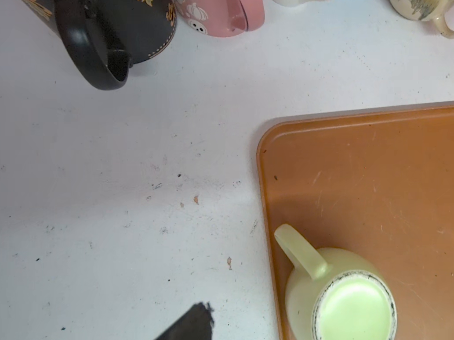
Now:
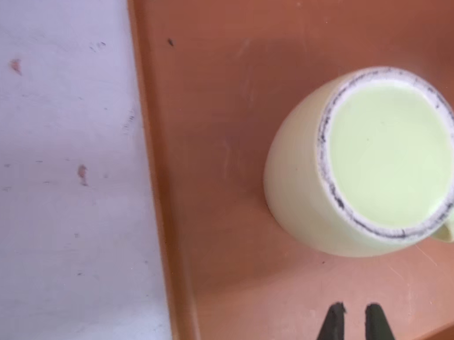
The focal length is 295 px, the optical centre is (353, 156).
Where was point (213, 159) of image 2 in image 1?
hidden
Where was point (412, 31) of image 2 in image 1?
[420, 154]
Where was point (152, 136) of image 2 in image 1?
[268, 238]
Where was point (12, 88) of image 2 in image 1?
[194, 213]
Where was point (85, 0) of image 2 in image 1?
[230, 156]
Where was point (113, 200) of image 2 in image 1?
[245, 278]
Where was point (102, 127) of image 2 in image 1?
[239, 233]
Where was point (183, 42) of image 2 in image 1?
[282, 177]
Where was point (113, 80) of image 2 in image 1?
[245, 204]
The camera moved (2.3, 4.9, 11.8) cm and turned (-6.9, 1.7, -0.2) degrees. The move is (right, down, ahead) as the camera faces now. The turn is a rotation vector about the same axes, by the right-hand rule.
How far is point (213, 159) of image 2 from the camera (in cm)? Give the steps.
Same point in image 1: hidden, so can't triangulate
Depth ≈ 17.7 cm
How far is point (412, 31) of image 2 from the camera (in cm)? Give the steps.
Same point in image 1: (420, 154)
Lens distortion: small, but non-square pixels can throw off triangulation
Depth ≈ 23.6 cm
